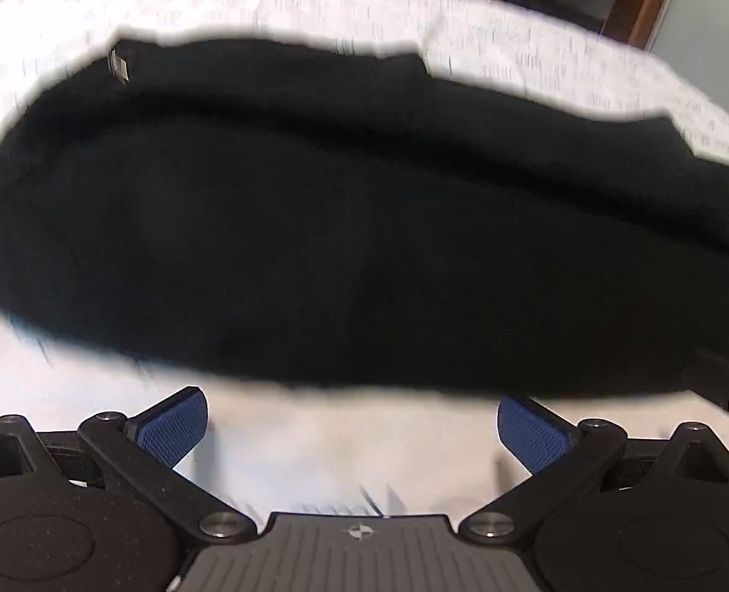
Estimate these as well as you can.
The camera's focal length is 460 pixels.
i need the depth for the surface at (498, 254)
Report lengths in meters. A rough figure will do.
0.24 m.
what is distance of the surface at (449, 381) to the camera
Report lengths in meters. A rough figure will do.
The surface at (449, 381) sits about 0.19 m away.
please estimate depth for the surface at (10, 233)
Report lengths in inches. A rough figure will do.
Roughly 8 in.
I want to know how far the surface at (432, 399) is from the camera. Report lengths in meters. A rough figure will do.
Estimated at 0.18 m.
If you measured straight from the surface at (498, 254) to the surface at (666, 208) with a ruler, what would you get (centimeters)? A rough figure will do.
Estimated: 17 cm.
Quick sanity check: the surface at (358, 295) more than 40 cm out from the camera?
Nope
